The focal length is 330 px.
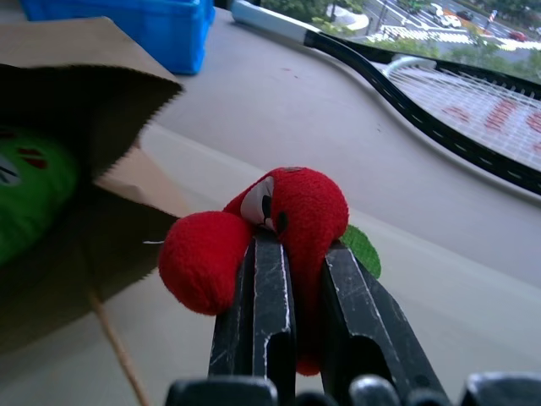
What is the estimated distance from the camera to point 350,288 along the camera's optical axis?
6.6 cm

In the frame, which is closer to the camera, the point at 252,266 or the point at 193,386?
the point at 193,386

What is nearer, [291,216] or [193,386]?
[193,386]

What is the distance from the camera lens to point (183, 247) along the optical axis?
72 millimetres

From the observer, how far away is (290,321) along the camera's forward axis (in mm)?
60

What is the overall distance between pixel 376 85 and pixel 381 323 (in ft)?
1.60

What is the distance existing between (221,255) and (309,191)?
25mm

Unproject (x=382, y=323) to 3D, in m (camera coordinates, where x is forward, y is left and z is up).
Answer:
(0.061, -0.021, -0.022)

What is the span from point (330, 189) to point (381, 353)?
0.04 m

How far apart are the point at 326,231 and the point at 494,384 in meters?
0.04

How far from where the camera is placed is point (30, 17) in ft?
1.18

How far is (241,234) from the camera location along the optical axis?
8.2 centimetres

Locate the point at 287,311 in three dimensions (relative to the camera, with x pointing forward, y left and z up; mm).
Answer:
(62, -4, -20)

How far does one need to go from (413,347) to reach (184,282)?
1.74 inches

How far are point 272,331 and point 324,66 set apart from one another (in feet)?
1.81

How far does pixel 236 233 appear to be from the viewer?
8.1cm

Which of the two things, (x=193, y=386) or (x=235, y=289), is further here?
(x=235, y=289)

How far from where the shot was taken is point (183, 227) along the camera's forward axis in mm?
78

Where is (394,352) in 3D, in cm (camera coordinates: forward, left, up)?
(5.8, -2.2, -2.6)

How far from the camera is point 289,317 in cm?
6.1

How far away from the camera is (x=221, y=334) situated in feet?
0.20
